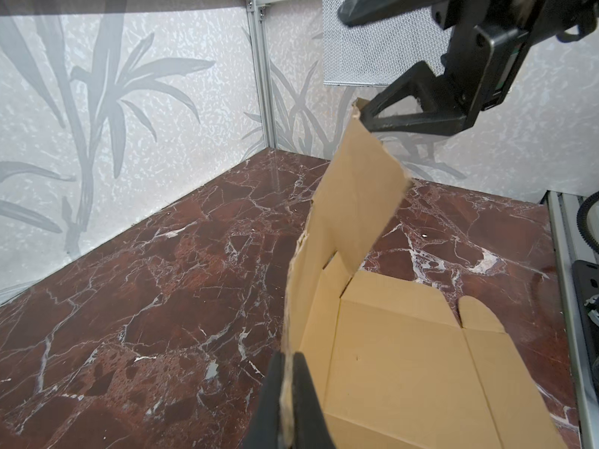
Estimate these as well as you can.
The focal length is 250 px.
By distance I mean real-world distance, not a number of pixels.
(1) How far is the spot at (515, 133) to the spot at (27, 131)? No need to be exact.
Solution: Approx. 89cm.
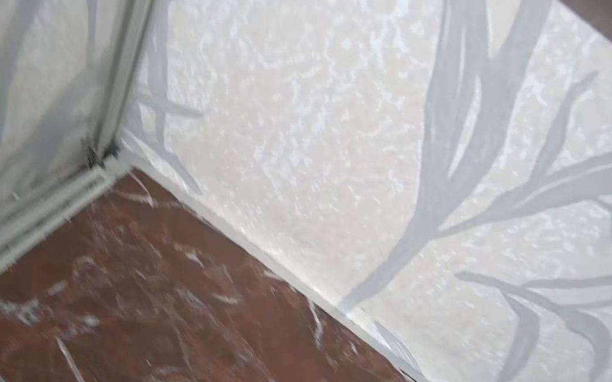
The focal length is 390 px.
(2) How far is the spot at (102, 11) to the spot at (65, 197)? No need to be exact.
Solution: Approx. 18cm.
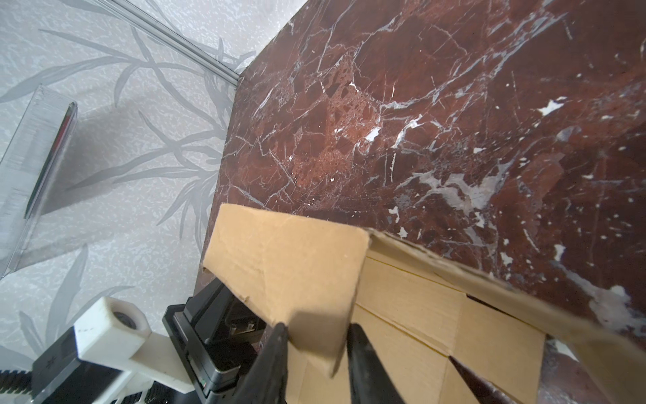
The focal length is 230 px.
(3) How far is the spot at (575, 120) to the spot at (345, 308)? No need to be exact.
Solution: Approx. 21cm.
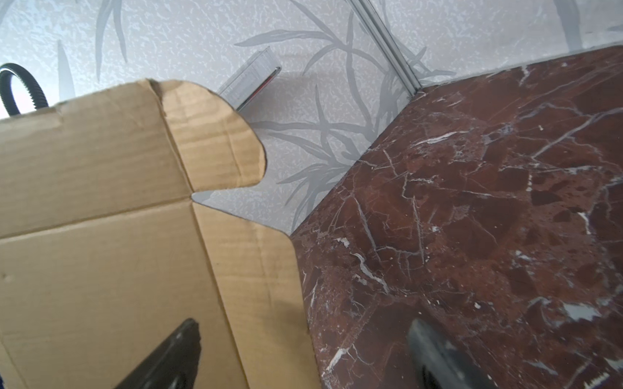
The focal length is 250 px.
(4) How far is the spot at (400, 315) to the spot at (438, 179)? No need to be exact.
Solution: Approx. 24cm.
